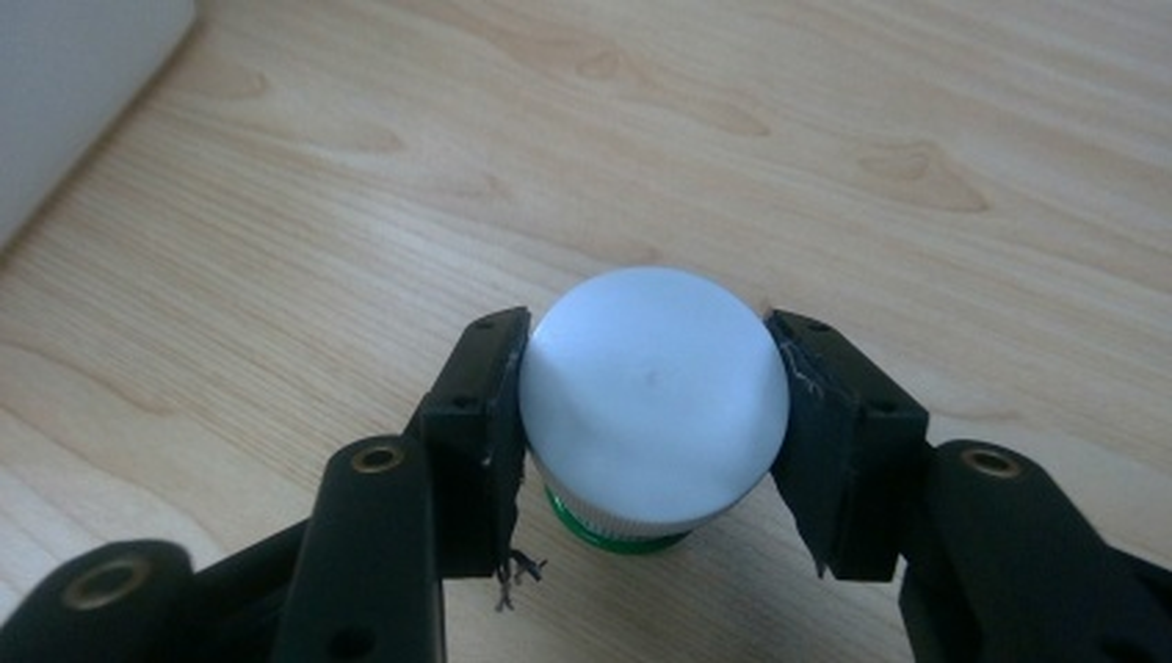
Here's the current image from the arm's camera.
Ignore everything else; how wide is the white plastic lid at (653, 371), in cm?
~3.8 cm

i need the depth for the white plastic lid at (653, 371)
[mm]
~82 mm

